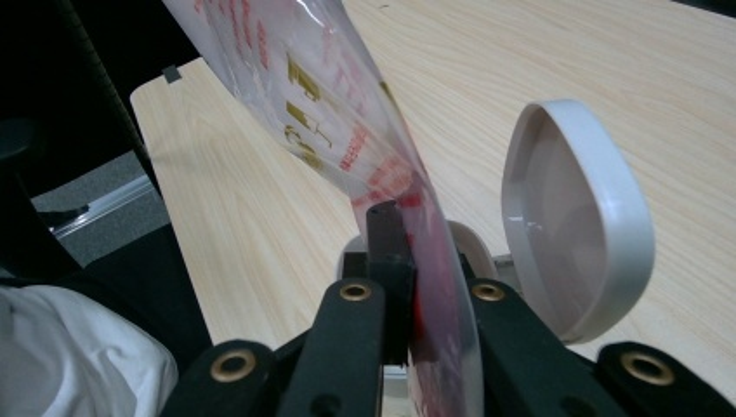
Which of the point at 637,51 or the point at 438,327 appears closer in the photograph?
the point at 438,327

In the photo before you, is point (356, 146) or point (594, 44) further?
point (594, 44)

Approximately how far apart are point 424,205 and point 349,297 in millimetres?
24

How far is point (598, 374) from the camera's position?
5.9cm

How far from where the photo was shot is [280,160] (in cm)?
39.1

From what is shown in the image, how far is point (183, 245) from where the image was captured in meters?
0.348

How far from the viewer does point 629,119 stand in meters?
0.342

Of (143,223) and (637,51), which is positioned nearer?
(637,51)

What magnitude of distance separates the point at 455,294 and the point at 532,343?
1.4 cm

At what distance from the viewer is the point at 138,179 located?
1.356 metres

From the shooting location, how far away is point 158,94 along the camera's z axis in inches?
20.34

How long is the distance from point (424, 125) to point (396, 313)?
0.323 meters

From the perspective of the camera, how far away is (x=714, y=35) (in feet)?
1.265

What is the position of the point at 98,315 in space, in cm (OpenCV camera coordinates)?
(-25.0, 9.8, 34.8)

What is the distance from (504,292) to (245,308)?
0.262 meters

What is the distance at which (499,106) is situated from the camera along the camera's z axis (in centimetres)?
38.1

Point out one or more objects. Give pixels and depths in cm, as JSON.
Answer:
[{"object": "bag", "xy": [348, 131], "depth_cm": 10.6}, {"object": "lid", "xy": [577, 216], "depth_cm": 11.6}]

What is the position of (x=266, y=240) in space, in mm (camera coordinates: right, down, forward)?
(-89, 27, 334)
